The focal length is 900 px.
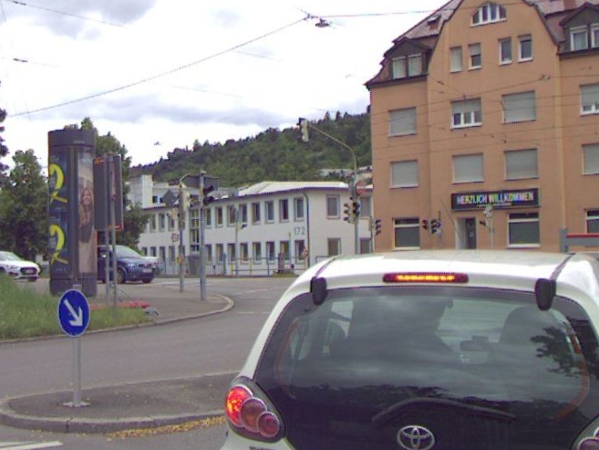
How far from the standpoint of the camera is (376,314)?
11.0 feet

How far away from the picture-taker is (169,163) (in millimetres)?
28648

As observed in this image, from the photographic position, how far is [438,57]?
5732cm

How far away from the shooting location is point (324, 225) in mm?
73773

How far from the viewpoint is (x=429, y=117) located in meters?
57.5

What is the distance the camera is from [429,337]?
4.25 meters

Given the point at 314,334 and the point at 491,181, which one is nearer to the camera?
the point at 314,334

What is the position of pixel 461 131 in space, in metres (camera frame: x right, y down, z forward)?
(9.26, -5.31, 56.56)

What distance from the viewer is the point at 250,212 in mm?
79200

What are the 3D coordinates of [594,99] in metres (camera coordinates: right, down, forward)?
(15.74, -6.66, 53.79)

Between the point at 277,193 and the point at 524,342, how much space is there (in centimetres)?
7321

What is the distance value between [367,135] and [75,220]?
36.1m

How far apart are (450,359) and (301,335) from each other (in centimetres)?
64

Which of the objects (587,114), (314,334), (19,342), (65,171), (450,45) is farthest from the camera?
(450,45)

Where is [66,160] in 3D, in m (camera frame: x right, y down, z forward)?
(-6.88, -1.86, 25.77)

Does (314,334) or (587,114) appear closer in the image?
(314,334)

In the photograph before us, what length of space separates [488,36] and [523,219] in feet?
34.1

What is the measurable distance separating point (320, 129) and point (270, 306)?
33349mm

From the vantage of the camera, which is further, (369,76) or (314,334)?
(369,76)

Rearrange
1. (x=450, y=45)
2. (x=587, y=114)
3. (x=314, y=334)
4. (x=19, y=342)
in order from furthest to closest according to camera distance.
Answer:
1. (x=450, y=45)
2. (x=587, y=114)
3. (x=19, y=342)
4. (x=314, y=334)

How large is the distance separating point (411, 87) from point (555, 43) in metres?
8.41

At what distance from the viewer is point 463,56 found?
56.7m

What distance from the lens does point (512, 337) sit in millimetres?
3029
